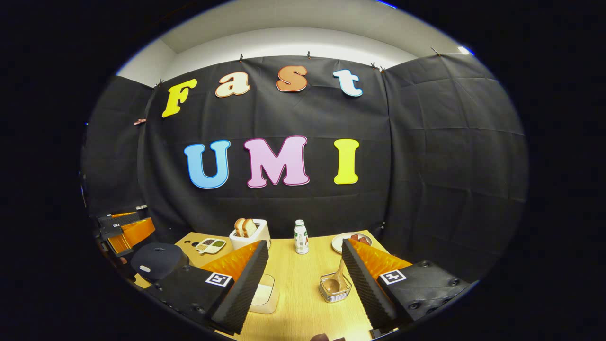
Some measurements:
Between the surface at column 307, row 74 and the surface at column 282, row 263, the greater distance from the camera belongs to the surface at column 307, row 74.
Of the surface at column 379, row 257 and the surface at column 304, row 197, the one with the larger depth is the surface at column 304, row 197.
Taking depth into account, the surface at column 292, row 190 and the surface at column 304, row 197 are 88mm apart.
